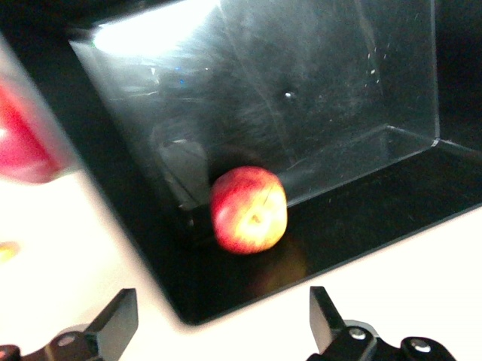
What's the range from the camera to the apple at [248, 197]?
9.5 in
